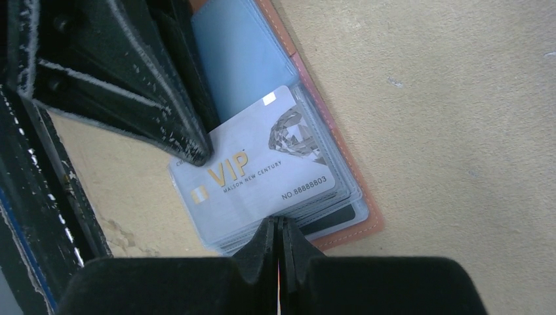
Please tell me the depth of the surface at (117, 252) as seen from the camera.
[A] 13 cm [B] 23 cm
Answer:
[B] 23 cm
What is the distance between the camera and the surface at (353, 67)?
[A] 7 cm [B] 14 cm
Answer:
[B] 14 cm
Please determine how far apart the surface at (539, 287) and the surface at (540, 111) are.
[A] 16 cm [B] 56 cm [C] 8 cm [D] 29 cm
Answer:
[C] 8 cm
